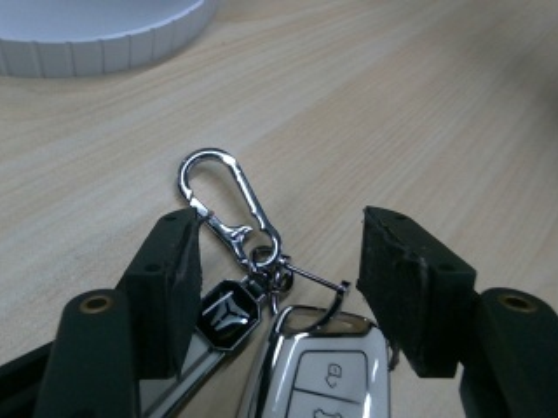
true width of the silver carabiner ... 1.8cm
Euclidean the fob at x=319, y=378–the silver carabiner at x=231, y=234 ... 4.9cm
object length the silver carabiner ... 4.5cm
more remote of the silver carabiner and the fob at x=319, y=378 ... The silver carabiner
